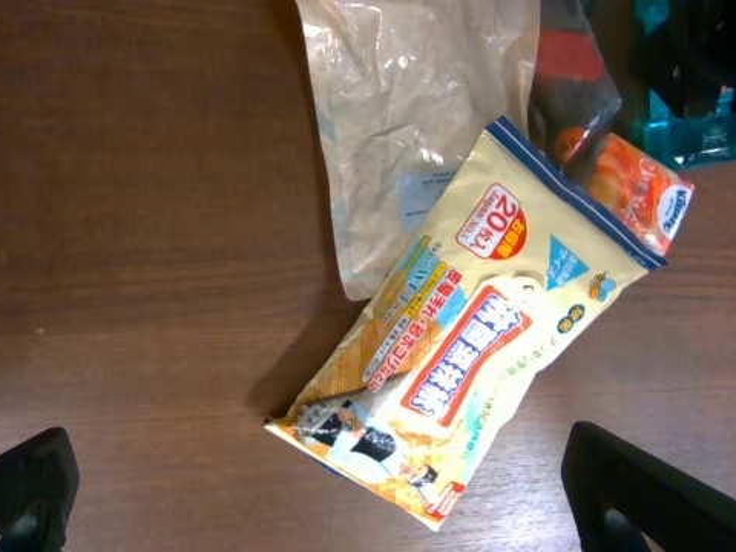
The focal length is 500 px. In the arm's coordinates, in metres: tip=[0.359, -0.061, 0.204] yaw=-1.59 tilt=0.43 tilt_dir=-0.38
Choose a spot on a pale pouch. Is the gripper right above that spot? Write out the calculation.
Pale pouch: pixel (419, 62)
Where the gripper would land: (264, 313)
Error right in the picture ≈ 0.086 m
Error up in the picture ≈ 0.149 m
Picture right, in the arm's axes = (cos(yaw), sin(yaw)) = (cos(-1.59), sin(-1.59)) = (-0.019, -1.000)
Picture up, in the arm's axes = (-sin(yaw), cos(yaw)) = (1.000, -0.019)
Move = error right × picture right + error up × picture up = 0.086 × (-0.019, -1.000) + 0.149 × (1.000, -0.019) = (0.147, -0.089) m
Target = tip + move = (0.359, -0.061) + (0.147, -0.089) = (0.506, -0.150) m
Length of the move = √(0.147² + (-0.089)²) = 0.172 m
Lined up (within 0.02 m)? 0.172 ≥ 0.02, so no
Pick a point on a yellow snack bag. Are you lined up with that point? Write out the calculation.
Yellow snack bag: pixel (522, 261)
Where the gripper would land: (264, 313)
Error right in the picture ≈ 0.138 m
Error up in the picture ≈ 0.035 m
Picture right, in the arm's axes = (cos(yaw), sin(yaw)) = (cos(-1.59), sin(-1.59)) = (-0.019, -1.000)
Picture up, in the arm's axes = (-sin(yaw), cos(yaw)) = (1.000, -0.019)
Move = error right × picture right + error up × picture up = 0.138 × (-0.019, -1.000) + 0.035 × (1.000, -0.019) = (0.032, -0.139) m
Target = tip + move = (0.359, -0.061) + (0.032, -0.139) = (0.391, -0.200) m
Length of the move = √(0.032² + (-0.139)²) = 0.143 m
Lined up (within 0.02 m)? 0.143 ≥ 0.02, so no
